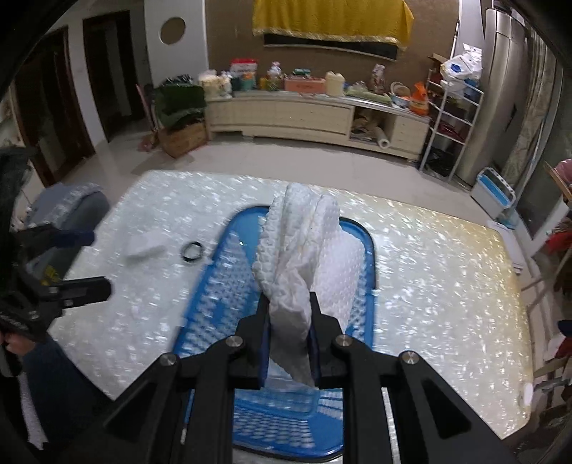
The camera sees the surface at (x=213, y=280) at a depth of 0.208 meters.
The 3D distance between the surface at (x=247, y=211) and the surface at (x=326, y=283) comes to 0.168 meters.
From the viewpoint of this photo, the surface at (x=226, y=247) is 0.230 meters away.
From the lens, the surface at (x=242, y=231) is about 0.251 meters away.
